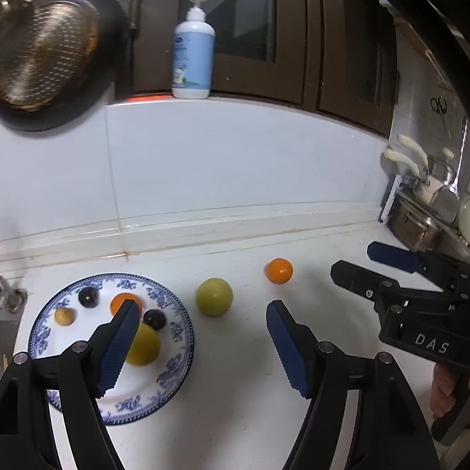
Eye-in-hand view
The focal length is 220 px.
Edge to edge, the green fruit at pixel (214, 297) spans 0.047 m.
Given the green fruit at pixel (214, 297) and the large yellow-green fruit at pixel (145, 344), the farther one from the lens is the green fruit.
In terms of distance to the camera, between the blue-patterned plate at pixel (184, 334) and the small orange at pixel (278, 270) the larger belongs to the small orange.
Along the camera's viewing axis, the soap bottle at pixel (193, 54) is 0.226 m out.
A grasp on the small orange at pixel (278, 270) requires a jaw opening of about 0.042 m.
